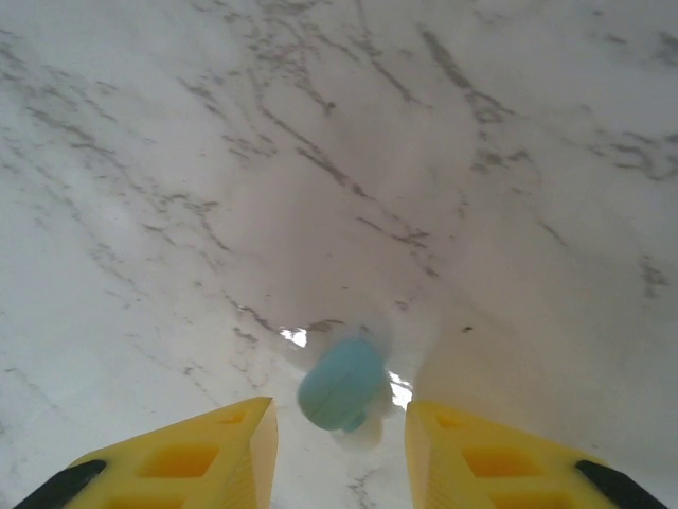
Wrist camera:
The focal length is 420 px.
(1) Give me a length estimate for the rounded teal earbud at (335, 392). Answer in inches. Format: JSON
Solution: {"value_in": 0.8}
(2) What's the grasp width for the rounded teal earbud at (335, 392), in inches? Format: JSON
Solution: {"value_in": 0.6}
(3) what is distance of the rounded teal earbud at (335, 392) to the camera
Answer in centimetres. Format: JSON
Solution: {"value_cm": 9.0}
